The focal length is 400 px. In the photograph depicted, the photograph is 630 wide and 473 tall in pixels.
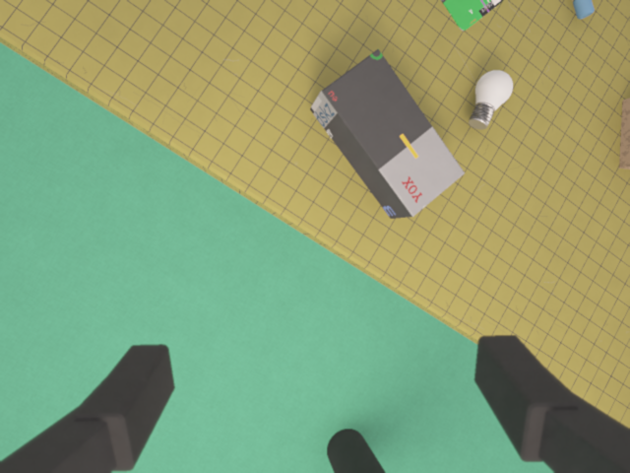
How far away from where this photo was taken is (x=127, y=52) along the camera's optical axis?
0.212 metres

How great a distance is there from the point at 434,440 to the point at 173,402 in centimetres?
59.1

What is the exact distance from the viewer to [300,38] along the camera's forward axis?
231 mm

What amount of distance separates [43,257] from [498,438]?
1.072 metres

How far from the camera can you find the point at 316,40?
233 millimetres

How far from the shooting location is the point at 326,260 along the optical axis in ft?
2.833

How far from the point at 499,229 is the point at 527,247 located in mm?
24

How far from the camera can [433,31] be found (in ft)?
0.812

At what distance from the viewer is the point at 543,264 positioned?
26.5cm

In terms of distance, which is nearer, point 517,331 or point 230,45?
point 230,45

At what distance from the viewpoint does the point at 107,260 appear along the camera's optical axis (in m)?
0.776

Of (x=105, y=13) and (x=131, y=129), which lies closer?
(x=105, y=13)

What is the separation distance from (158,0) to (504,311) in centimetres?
27.7

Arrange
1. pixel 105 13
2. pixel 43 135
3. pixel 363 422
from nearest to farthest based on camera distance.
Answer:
pixel 105 13
pixel 43 135
pixel 363 422

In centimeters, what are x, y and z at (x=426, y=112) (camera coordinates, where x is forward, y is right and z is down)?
(24.7, 7.0, -7.7)

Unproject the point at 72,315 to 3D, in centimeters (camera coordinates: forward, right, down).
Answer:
(76.4, -46.8, 15.3)

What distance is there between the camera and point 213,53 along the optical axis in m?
0.221
